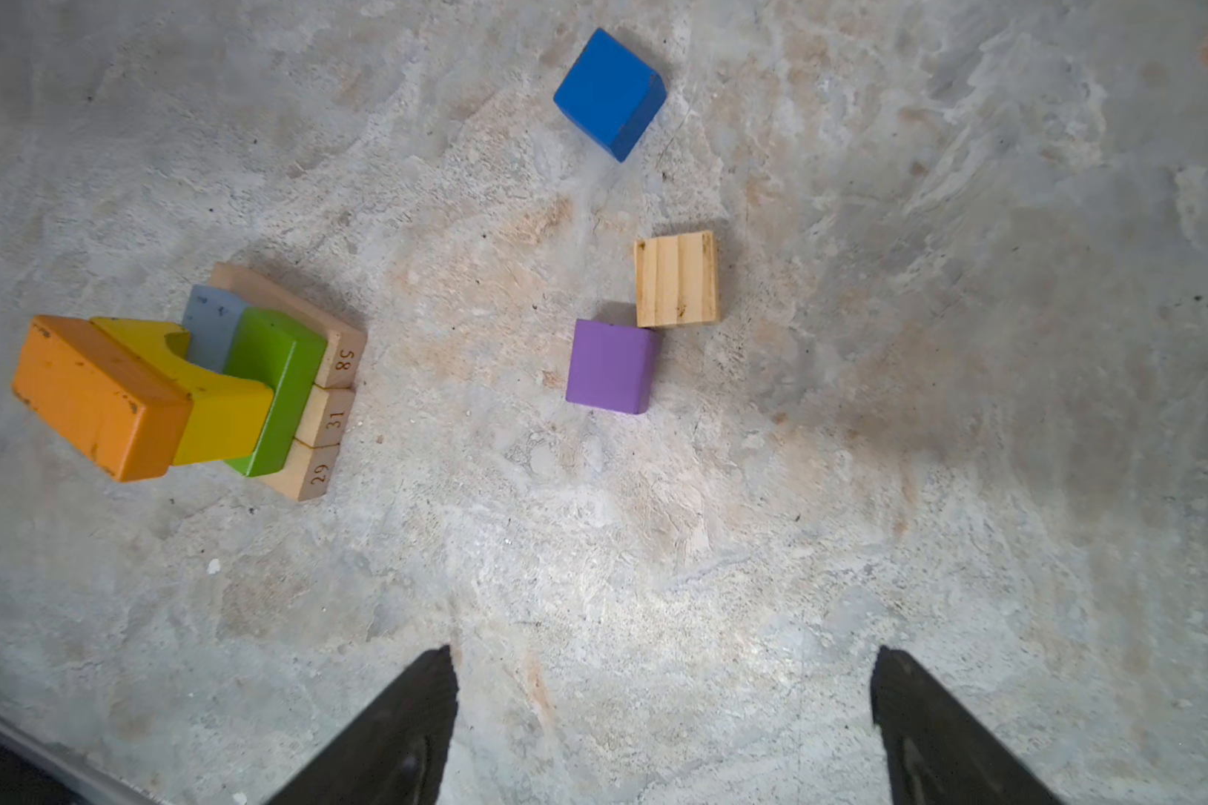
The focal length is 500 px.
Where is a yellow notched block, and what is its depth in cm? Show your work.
Location: (228, 402)
Opposite edges: (162, 321), (240, 456)
Span in pixels = √((240 - 162)² + (456 - 321)²) = 156 px
Actual span ≈ 6.4 cm
Depth = focal length × actual span / span in pixels = 500 × 6.4 / 156 = 20.5 cm
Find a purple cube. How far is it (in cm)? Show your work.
Location: (614, 352)
Opposite edges: (570, 360), (652, 373)
Span in pixels = √((652 - 570)² + (373 - 360)²) = 83 px
Actual span ≈ 3.2 cm
Depth = focal length × actual span / span in pixels = 500 × 3.2 / 83 = 19.3 cm
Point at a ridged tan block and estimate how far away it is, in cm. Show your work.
Location: (678, 293)
Opposite edges: (673, 236), (678, 324)
Span in pixels = √((678 - 673)² + (324 - 236)²) = 88 px
Actual span ≈ 3.0 cm
Depth = focal length × actual span / span in pixels = 500 × 3.0 / 88 = 17.0 cm
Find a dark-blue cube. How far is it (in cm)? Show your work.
Location: (609, 95)
Opposite edges: (573, 65), (648, 124)
Span in pixels = √((648 - 573)² + (124 - 65)²) = 95 px
Actual span ≈ 3.4 cm
Depth = focal length × actual span / span in pixels = 500 × 3.4 / 95 = 17.9 cm
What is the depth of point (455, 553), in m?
0.221
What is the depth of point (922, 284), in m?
0.175
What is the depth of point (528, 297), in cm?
20.9
